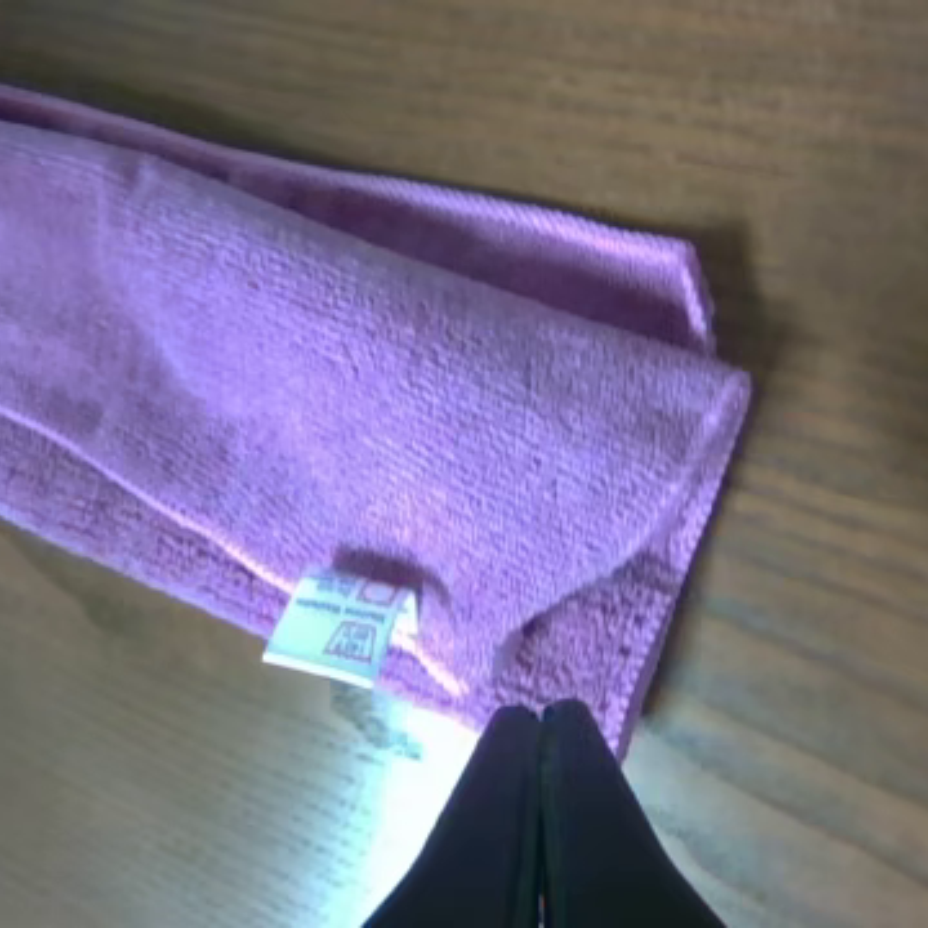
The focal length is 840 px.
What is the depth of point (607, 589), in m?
0.177
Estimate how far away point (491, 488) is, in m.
0.167
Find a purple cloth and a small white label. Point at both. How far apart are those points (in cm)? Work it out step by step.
Purple cloth: at (264, 369), depth ≈ 18.4 cm
Small white label: at (333, 632), depth ≈ 17.4 cm
Gap across the image ≈ 5.9 cm
Depth gap = 18.4 − 17.4 = 1.0 cm
Straight-line distance = √(gap across the image² + depth gap²) = √(5.9² + 1.0²) = 6.0 cm
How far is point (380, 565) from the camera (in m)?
0.183
